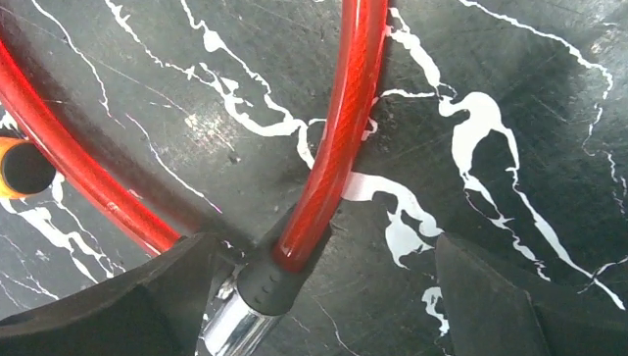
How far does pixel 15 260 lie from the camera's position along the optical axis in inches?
9.37

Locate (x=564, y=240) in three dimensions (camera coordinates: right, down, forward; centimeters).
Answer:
(8.3, 2.1, 13.5)

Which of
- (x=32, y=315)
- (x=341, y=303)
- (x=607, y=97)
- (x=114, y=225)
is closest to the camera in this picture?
(x=32, y=315)

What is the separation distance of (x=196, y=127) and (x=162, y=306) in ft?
0.255

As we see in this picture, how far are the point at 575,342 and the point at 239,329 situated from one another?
12.8 cm

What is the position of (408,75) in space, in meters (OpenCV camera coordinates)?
(0.029, -0.032, 0.131)

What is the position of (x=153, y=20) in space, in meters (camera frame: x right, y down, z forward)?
(-0.056, -0.055, 0.152)

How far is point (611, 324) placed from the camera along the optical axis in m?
0.062

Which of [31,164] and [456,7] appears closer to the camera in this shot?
[456,7]

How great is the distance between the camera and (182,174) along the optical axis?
0.176 metres

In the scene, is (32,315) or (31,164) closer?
(32,315)

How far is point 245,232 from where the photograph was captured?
17.7 centimetres

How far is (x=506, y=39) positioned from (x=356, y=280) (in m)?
0.102

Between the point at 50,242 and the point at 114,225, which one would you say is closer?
the point at 114,225

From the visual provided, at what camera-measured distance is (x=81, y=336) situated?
0.235 ft

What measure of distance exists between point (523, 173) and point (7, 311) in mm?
297

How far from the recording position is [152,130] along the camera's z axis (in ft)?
0.563

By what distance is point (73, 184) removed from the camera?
181 millimetres

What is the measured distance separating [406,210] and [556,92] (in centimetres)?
6.0

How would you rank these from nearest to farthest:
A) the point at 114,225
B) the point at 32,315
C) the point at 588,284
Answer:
the point at 32,315 → the point at 588,284 → the point at 114,225

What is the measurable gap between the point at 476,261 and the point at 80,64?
16.1cm

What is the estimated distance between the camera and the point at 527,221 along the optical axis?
137mm

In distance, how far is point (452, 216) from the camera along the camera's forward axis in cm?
14.5
